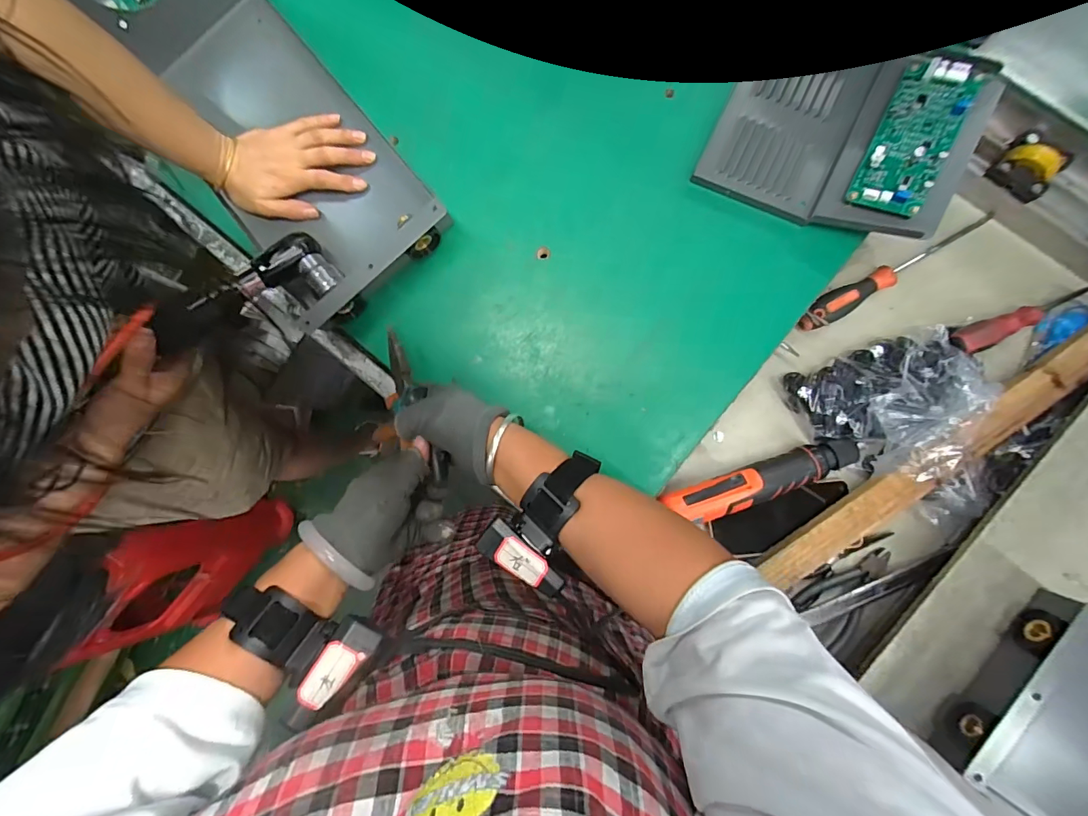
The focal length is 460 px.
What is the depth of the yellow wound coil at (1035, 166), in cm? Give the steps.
Opposite edges: (1042, 132), (995, 184)
True span across the view ≈ 7.0 cm
Apparent span = √((1042 − 995)² + (184 − 132)²) = 70 px
Depth = focal length × true span / apparent span = 460 × 7.0 / 70 = 46.0 cm
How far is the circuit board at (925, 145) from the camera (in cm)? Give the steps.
Opposite edges: (957, 57), (877, 211)
True span across the view ≈ 15.3 cm
Apparent span = √((957 − 877)² + (211 − 57)²) = 174 px
Depth = focal length × true span / apparent span = 460 × 15.3 / 174 = 40.4 cm
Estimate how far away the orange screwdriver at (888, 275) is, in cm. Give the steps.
Opposite edges: (796, 328), (991, 212)
True span across the view ≈ 24.9 cm
Apparent span = √((991 − 796)² + (328 − 212)²) = 227 px
Depth = focal length × true span / apparent span = 460 × 24.9 / 227 = 50.5 cm
